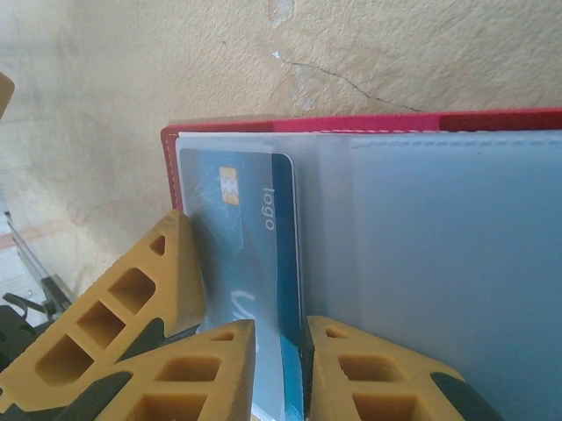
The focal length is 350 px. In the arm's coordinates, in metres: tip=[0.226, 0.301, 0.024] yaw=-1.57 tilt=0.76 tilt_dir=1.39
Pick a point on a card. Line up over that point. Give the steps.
Card: pixel (241, 220)
Going straight down, the gripper lands at: (289, 327)
Offset right in the image ≈ -0.020 m
Offset up in the image ≈ 0.026 m
Image right, in the arm's axes = (cos(yaw), sin(yaw)) = (cos(-1.57), sin(-1.57)) = (0.001, -1.000)
Image up, in the arm's axes = (-sin(yaw), cos(yaw)) = (1.000, 0.001)
Move = offset right × image right + offset up × image up = -0.020 × (0.001, -1.000) + 0.026 × (1.000, 0.001) = (0.026, 0.020) m
Target = tip + move = (0.226, 0.301) + (0.026, 0.020) = (0.252, 0.321) m
Length of the move = √(0.026² + 0.020²) = 0.033 m
Lined up before the move (within 0.02 m)? 0.033 ≥ 0.02, so no
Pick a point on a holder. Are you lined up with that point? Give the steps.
Holder: pixel (369, 123)
Going straight down, the gripper lands at: (289, 327)
Offset right in the image ≈ 0.015 m
Offset up in the image ≈ 0.056 m
Image right, in the arm's axes = (cos(yaw), sin(yaw)) = (cos(-1.57), sin(-1.57)) = (0.001, -1.000)
Image up, in the arm's axes = (-sin(yaw), cos(yaw)) = (1.000, 0.001)
Move = offset right × image right + offset up × image up = 0.015 × (0.001, -1.000) + 0.056 × (1.000, 0.001) = (0.056, -0.015) m
Target = tip + move = (0.226, 0.301) + (0.056, -0.015) = (0.282, 0.286) m
Length of the move = √(0.056² + (-0.015)²) = 0.058 m
Lined up (within 0.02 m)? 0.058 ≥ 0.02, so no
